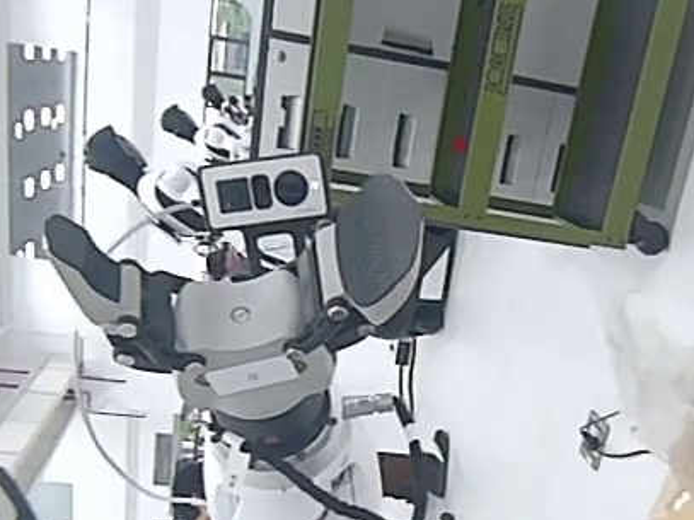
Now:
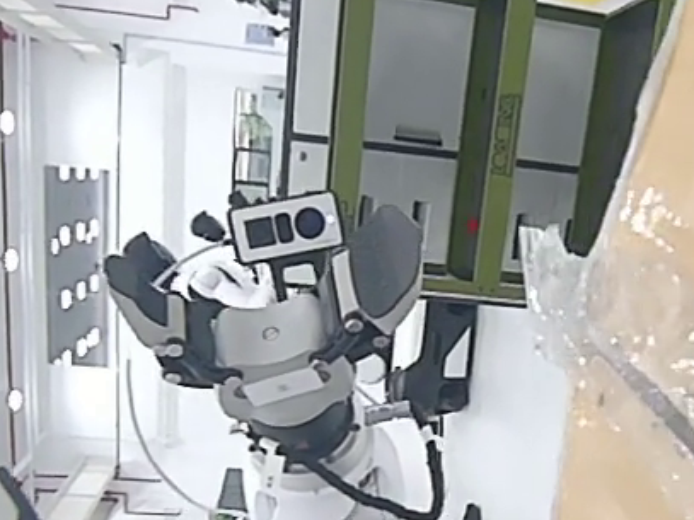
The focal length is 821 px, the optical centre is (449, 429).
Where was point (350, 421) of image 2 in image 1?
[326, 415]
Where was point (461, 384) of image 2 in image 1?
[436, 306]
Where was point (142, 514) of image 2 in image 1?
[105, 413]
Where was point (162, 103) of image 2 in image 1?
out of view
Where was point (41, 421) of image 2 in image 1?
[2, 315]
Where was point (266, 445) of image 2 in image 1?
[230, 440]
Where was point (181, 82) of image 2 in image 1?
out of view
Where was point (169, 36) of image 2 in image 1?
out of view
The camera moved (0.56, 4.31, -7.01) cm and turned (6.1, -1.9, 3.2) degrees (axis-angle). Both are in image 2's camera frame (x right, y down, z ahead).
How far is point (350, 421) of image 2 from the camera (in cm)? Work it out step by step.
In image 1: (326, 415)
Lens distortion: small
Corrected for the turn = (326, 415) rotated by (-6.1, 1.9, -3.2) degrees = (355, 509)
Disparity in y = 509 − 421 = 88 px
Pixels from centre = 509 − 429 = 80 px
Depth = (focal length × move down − pixels from centre × move ahead) ÷ disparity = (821 × 4.31 − 80 × (-7.01)) ÷ 88 = (3538.51 − (-560.8)) ÷ 88 = 4099.31 ÷ 88 = 46.6 cm
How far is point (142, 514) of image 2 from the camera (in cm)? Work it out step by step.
In image 1: (105, 413)
Lens distortion: small
Corrected for the turn = (105, 413) rotated by (-6.1, 1.9, -3.2) degrees = (137, 519)
Disparity in x = 137 − 142 = -5 px, too small to triangulate
Depth by eye ≈ 607.2 cm
